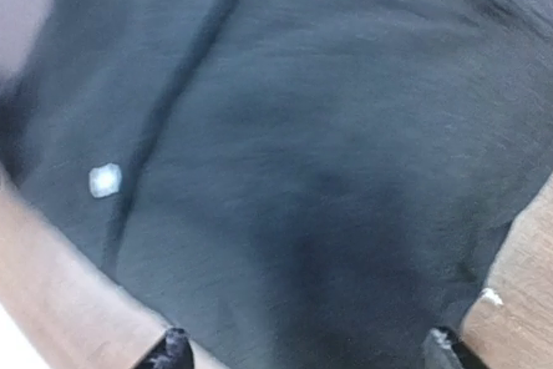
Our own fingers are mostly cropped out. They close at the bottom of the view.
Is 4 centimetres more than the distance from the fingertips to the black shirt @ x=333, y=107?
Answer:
no
